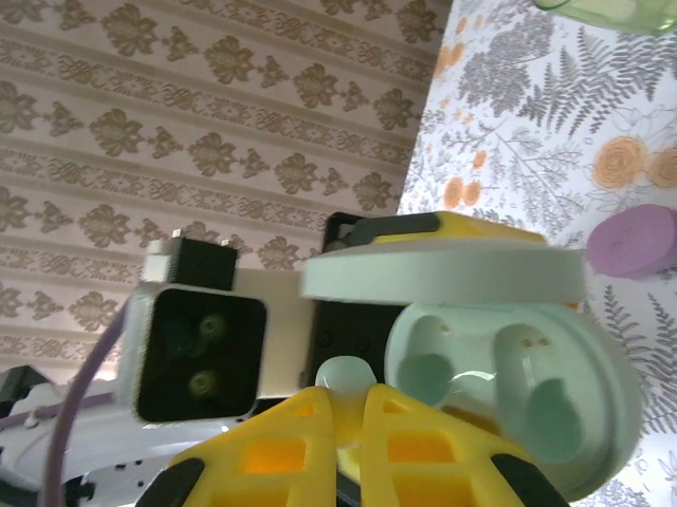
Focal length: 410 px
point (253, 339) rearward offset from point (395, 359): 0.028 m.
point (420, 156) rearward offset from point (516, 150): 0.200 m.
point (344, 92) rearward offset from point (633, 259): 0.412 m.
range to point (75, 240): 0.621 m.
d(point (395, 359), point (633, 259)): 0.224 m.
